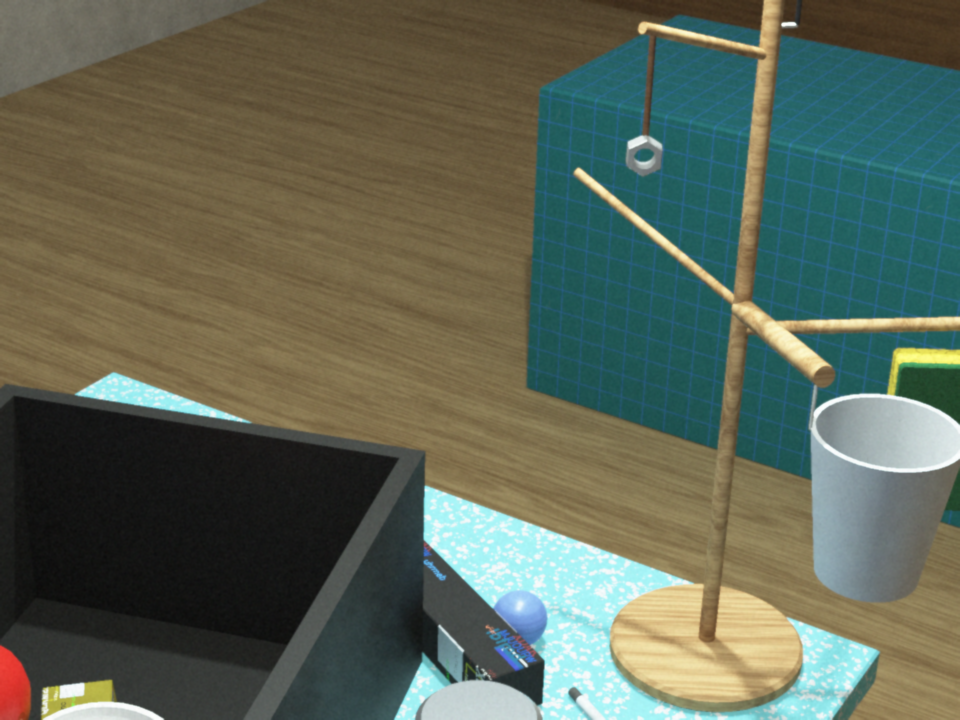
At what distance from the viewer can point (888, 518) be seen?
1.02m

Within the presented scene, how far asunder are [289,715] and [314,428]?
185.6 centimetres

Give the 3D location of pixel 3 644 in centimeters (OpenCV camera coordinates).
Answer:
(-33.1, 19.7, 123.3)

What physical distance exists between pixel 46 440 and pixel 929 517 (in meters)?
0.59

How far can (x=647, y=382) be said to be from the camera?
2.78 meters

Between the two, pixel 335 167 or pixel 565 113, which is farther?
pixel 335 167

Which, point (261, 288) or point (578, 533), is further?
point (261, 288)

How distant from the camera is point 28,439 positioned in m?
1.22

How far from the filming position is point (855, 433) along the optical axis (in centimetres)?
108.9

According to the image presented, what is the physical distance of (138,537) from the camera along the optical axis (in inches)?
48.49

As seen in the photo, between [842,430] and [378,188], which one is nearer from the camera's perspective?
[842,430]

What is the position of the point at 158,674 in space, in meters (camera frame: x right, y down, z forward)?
(-0.219, 0.214, 1.208)

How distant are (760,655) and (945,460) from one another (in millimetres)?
235

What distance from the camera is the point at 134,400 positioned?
5.075 ft

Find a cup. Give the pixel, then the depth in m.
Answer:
(876, 503), 1.021 m

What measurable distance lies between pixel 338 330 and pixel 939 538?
109.7 cm

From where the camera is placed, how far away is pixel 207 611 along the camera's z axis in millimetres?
1246

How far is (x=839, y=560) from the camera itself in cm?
105.7
